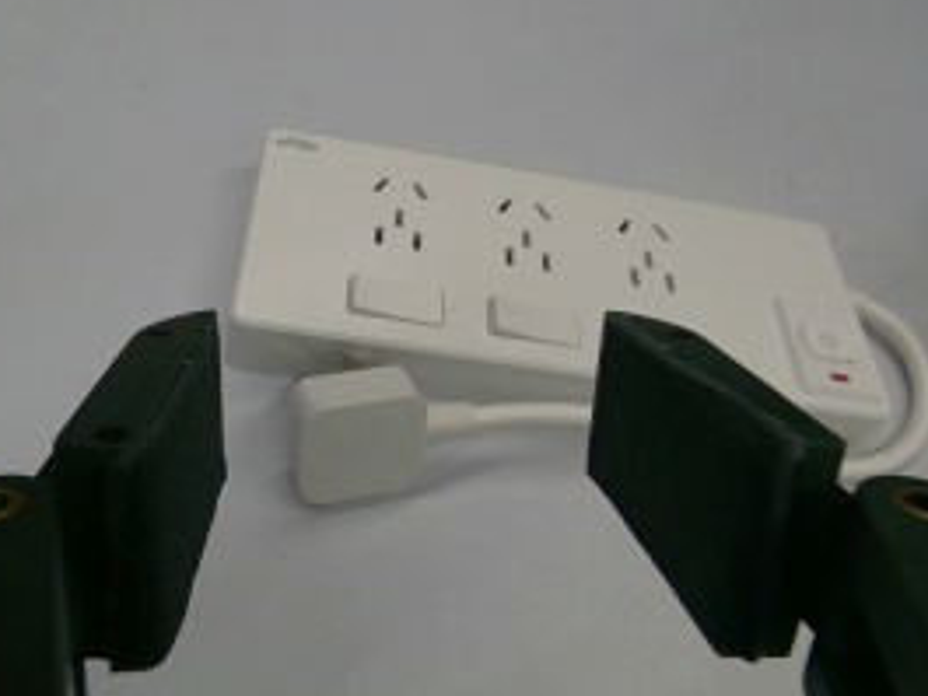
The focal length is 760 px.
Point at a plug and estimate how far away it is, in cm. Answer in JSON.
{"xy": [358, 414], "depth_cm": 19.9}
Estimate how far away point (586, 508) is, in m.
0.23
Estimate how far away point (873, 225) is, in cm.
33.2
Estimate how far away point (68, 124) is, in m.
0.29
